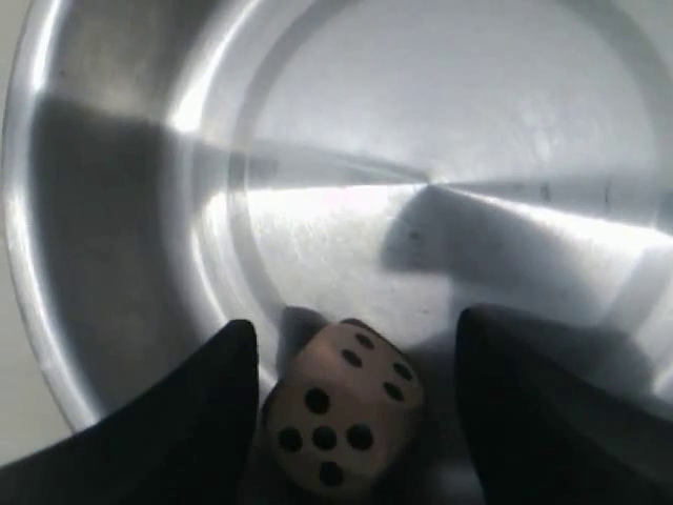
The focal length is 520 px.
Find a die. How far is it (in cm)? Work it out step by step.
Pixel: (344, 409)
Edges: (289, 367), (395, 458)
Span in pixels = sqrt((395 - 289)**2 + (458 - 367)**2) = 140 px
Physical span ~ 2.9 cm
Distance from the camera = focal length * physical span / span in pixels = 520 * 2.9 / 140 = 10.8 cm
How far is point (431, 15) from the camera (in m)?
0.134
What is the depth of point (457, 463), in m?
0.129
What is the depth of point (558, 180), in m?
0.126
